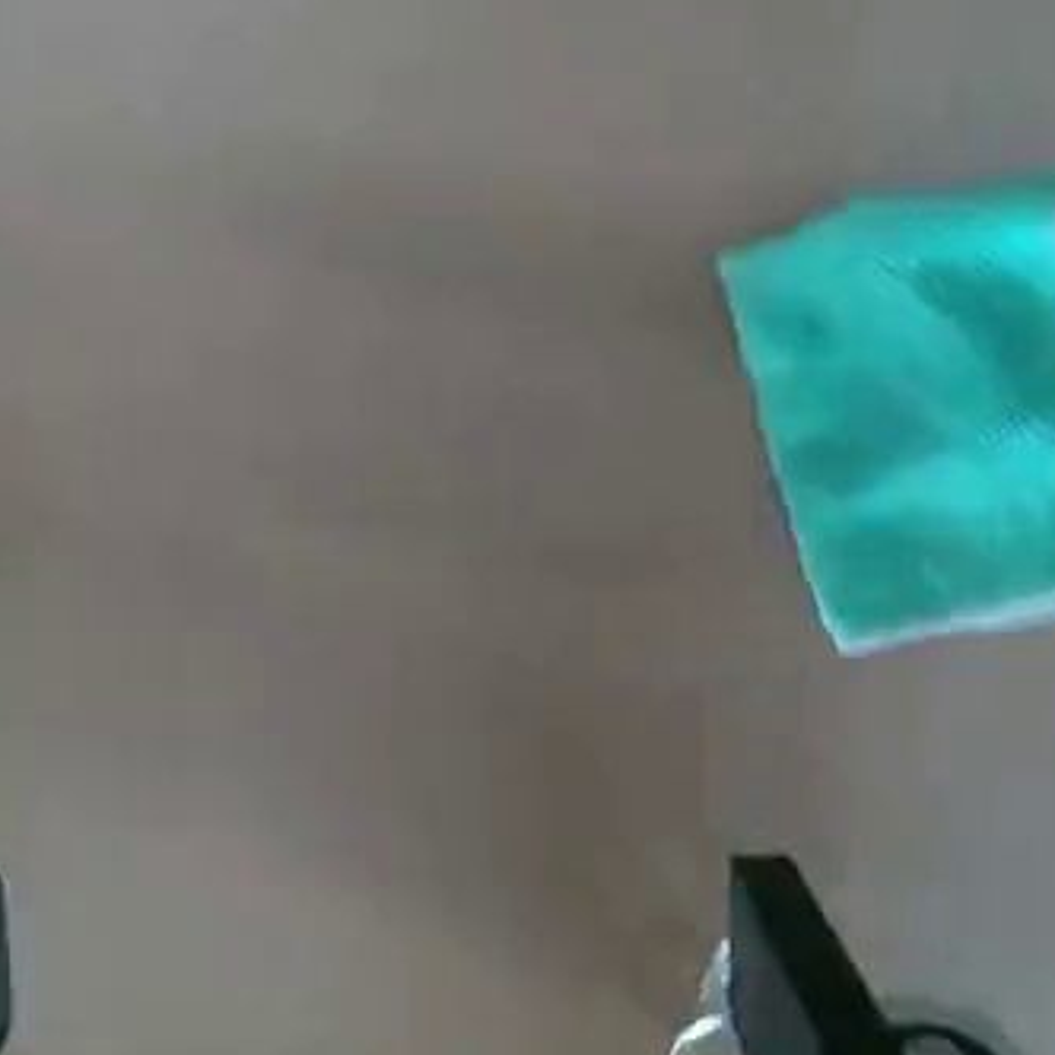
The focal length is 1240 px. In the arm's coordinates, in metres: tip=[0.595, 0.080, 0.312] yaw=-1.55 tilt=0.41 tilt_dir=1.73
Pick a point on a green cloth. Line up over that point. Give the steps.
Green cloth: pixel (932, 341)
Going straight down, the gripper lands at: (764, 454)
Gap right in the picture ≈ 0.053 m
Gap up in the picture ≈ 0.042 m
Picture right, in the arm's axes = (cos(yaw), sin(yaw)) = (cos(-1.55), sin(-1.55)) = (0.021, -1.000)
Picture up, in the arm's axes = (-sin(yaw), cos(yaw)) = (1.000, 0.021)
Move = gap right × picture right + gap up × picture up = 0.053 × (0.021, -1.000) + 0.042 × (1.000, 0.021) = (0.043, -0.052) m
New position = tip + move = (0.595, 0.080) + (0.043, -0.052) = (0.638, 0.028) m
Length of the move = √(0.043² + (-0.052)²) = 0.067 m
Lined up before moving (within 0.02 m)? 0.067 ≥ 0.02, so no
